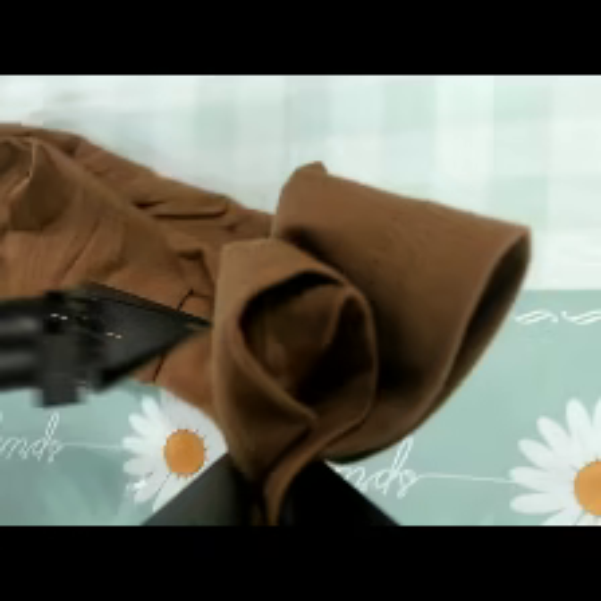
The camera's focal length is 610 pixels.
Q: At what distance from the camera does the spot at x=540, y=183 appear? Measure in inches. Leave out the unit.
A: 17.1
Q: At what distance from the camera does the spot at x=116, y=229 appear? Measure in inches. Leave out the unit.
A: 20.7
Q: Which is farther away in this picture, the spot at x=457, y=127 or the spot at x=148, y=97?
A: spot at x=148, y=97
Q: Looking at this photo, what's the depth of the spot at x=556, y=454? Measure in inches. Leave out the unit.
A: 16.7
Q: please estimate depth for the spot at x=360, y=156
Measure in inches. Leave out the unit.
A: 18.8
